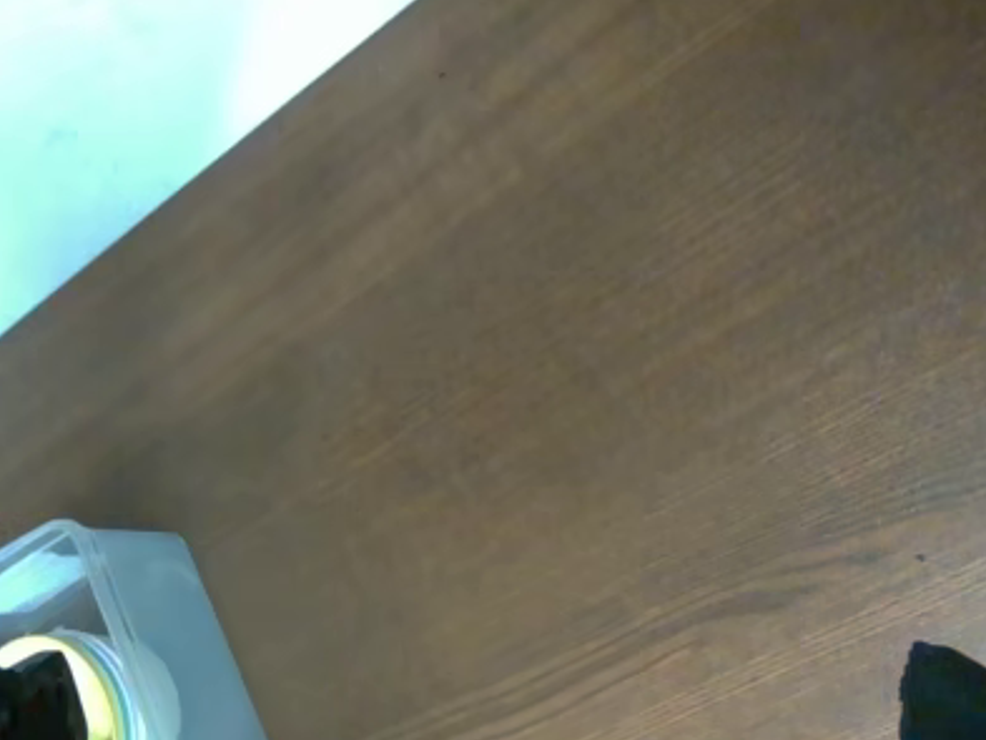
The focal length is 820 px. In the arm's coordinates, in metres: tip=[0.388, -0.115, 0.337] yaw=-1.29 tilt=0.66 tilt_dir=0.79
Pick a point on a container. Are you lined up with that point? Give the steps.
Container: pixel (154, 615)
Spot straight below the gripper: (712, 555)
Gap right in the image ≈ -0.307 m
Gap up in the image ≈ -0.042 m
Image right, in the arm's axes = (cos(yaw), sin(yaw)) = (cos(-1.29), sin(-1.29)) = (0.277, -0.961)
Image up, in the arm's axes = (-sin(yaw), cos(yaw)) = (0.961, 0.277)
Move = gap right × image right + gap up × image up = -0.307 × (0.277, -0.961) + (-0.042) × (0.961, 0.277) = (-0.125, 0.283) m
New position = tip + move = (0.388, -0.115) + (-0.125, 0.283) = (0.263, 0.168) m
Length of the move = √((-0.125)² + 0.283²) = 0.309 m
Lined up (within 0.02 m)? 0.309 ≥ 0.02, so no
